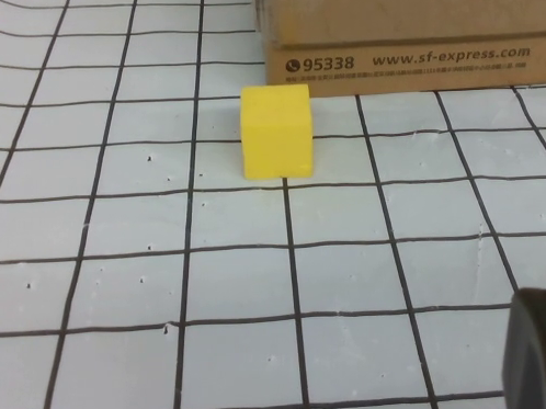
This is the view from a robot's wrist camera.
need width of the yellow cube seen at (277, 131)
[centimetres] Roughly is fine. 4 cm
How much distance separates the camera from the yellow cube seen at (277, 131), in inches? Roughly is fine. 13 in
